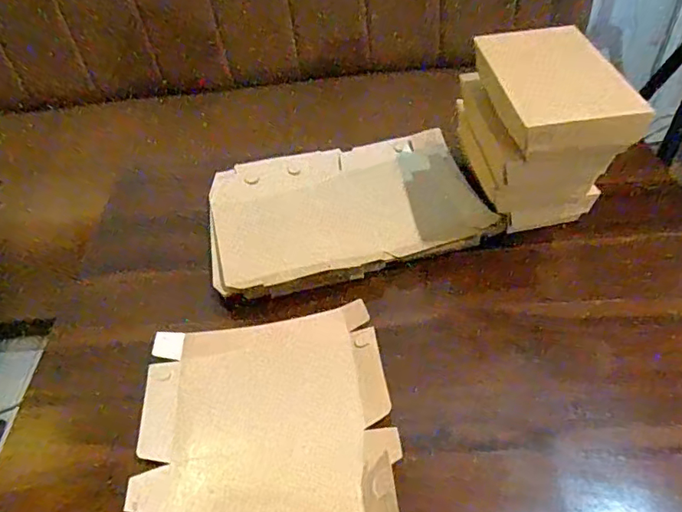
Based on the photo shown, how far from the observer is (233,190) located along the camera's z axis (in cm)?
70.6

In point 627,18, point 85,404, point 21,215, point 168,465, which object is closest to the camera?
point 168,465

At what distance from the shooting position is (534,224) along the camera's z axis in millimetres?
613

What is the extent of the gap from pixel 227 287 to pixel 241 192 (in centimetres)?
17.7

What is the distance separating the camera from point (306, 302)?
1.906ft

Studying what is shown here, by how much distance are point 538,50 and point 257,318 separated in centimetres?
40.8

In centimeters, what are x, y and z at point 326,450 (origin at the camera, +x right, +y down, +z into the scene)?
(-1.3, 17.9, 47.9)

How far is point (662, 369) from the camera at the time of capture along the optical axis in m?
0.505

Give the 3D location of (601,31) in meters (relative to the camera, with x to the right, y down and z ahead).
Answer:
(0.795, -0.688, 1.587)

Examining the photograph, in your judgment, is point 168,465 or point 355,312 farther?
point 355,312

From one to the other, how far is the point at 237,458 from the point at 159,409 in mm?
97

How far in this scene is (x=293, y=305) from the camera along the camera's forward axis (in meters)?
0.581

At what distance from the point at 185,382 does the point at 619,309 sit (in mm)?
476

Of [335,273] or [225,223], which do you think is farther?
[225,223]

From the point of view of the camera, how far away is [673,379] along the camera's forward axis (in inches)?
19.43

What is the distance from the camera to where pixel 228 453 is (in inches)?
19.22

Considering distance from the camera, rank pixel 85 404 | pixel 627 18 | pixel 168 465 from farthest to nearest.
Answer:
pixel 627 18
pixel 85 404
pixel 168 465

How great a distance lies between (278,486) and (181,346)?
0.183 metres

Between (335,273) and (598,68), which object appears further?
(335,273)

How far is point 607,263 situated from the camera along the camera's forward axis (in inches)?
24.49

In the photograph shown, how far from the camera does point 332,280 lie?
0.586 metres

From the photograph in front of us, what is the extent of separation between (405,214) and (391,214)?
0.018 meters

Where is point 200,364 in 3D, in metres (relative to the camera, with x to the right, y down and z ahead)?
(-0.149, 0.115, 0.550)
